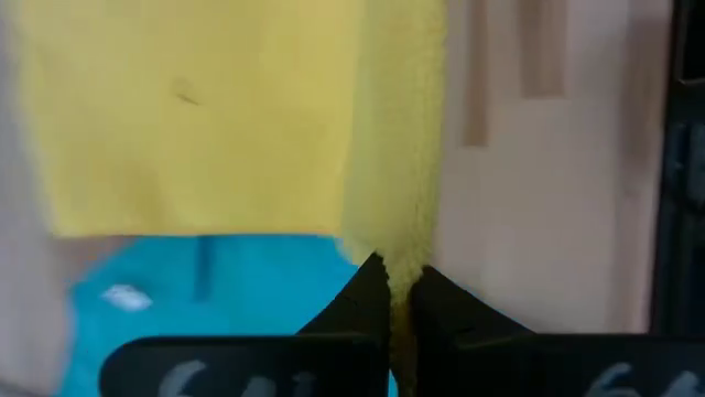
What's the as-the-crow-flies distance from the spot at (567, 45) to the spot at (343, 172)? I need it in centimetres. Round it. -> about 15 cm
What's the as-the-crow-flies distance from the spot at (589, 212) to the spot at (405, 346)? I need it in centimetres. Round it. -> about 18 cm
What's the as-the-crow-flies distance from the spot at (131, 275) to the spot at (548, 196)? I need it in centimetres. Round it. -> about 28 cm
Camera distance of the spot at (567, 45)? I need it in centimetres. Round it. -> about 20 cm
Looking at this photo, what's the depth of the spot at (131, 275)? I need it in centimetres. Round it. -> about 25 cm
depth check: the spot at (405, 346) vs the spot at (589, 212), which is farther -> the spot at (589, 212)
Camera distance of the spot at (548, 196)? I need it in centimetres. Round it. -> about 21 cm
How far into the scene is the spot at (343, 172), counting from the camera? I need it in centimetres. Round it. -> about 22 cm
